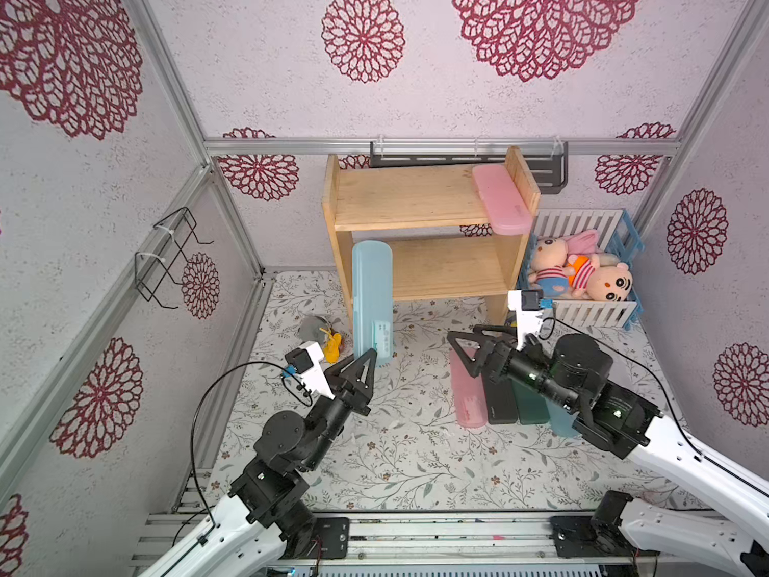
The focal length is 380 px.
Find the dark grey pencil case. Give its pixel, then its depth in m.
(501, 392), 0.943 m
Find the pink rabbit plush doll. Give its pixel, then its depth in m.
(550, 255), 1.070 m
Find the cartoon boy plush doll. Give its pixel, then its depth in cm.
(587, 277), 105.4 cm
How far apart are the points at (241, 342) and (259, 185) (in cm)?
44.3
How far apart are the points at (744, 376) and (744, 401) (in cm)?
5.3
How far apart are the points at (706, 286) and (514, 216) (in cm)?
55.8
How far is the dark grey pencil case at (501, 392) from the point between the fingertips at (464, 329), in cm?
37.2
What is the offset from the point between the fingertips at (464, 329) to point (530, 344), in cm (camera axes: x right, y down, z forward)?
9.6, 1.9, -4.9
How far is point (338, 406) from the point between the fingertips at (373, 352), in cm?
11.1
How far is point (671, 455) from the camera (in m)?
0.46
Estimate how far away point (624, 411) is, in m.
0.49
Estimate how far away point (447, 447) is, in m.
0.88
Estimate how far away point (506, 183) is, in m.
0.78
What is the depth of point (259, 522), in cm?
51.6
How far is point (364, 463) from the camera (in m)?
0.85
